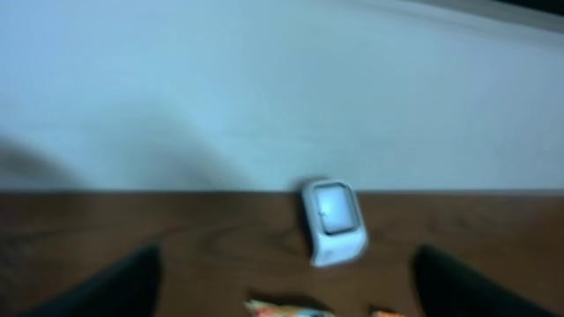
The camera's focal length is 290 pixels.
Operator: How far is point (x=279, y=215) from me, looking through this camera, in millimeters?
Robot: 529
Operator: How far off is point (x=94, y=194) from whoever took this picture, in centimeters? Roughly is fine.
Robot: 47
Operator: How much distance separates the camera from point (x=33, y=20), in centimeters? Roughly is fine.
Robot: 28
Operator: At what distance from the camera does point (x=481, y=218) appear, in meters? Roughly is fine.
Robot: 0.65
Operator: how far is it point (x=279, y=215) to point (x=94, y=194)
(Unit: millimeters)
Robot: 315
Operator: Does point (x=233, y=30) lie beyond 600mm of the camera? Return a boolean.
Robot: False
